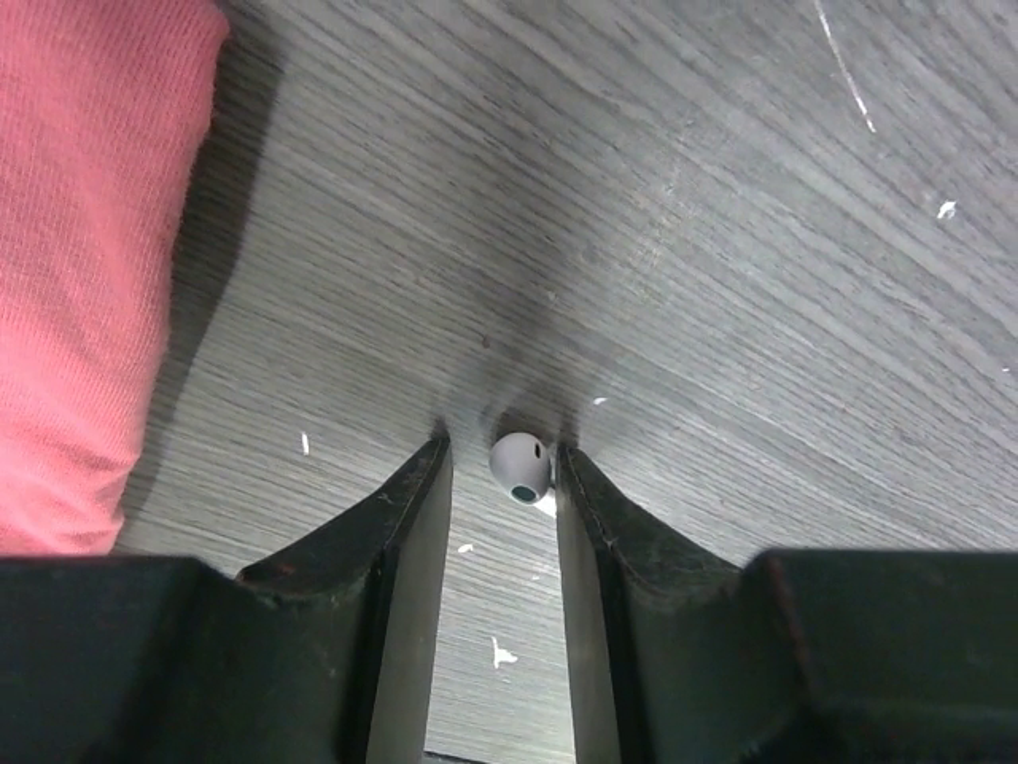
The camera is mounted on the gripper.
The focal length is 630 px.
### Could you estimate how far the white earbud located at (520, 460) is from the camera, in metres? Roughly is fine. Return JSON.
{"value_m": 0.14}

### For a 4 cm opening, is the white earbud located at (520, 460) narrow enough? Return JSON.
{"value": true}

